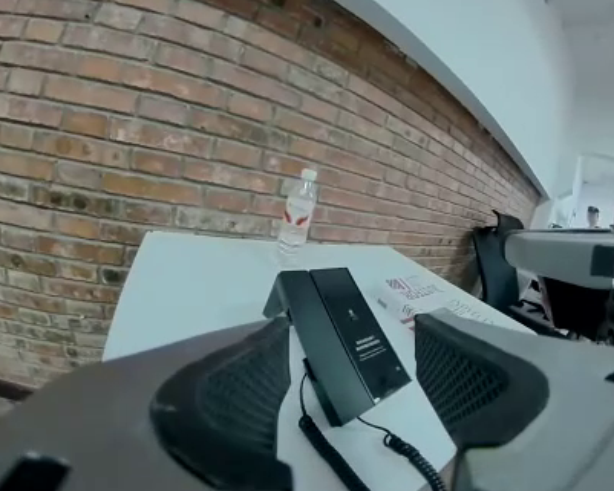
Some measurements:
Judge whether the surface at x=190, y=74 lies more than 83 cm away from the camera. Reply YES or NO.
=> NO
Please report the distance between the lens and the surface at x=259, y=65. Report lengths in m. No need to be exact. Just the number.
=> 0.46
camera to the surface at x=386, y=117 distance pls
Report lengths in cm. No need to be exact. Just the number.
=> 66
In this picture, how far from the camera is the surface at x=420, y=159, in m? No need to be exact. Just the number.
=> 0.80
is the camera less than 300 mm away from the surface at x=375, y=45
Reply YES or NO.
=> NO
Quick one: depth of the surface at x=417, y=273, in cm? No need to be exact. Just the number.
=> 70
